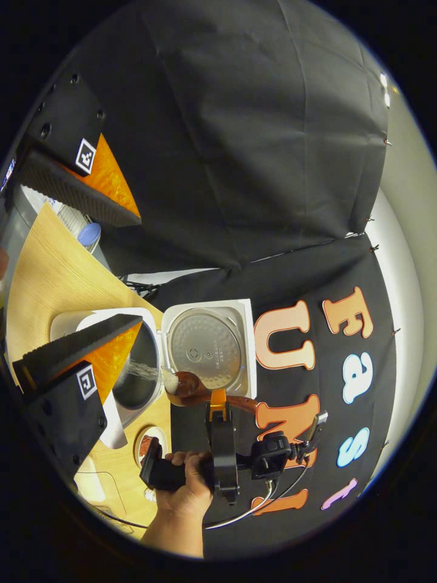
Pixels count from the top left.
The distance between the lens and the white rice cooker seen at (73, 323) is 8.3 in.
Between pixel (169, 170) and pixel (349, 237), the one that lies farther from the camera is pixel (349, 237).
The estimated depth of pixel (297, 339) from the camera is 32.0 in.
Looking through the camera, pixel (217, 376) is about 15.7 in away.
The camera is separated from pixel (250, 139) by 17.0 in.
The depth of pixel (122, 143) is 16.3 in.
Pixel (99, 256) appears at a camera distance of 41.8 in.
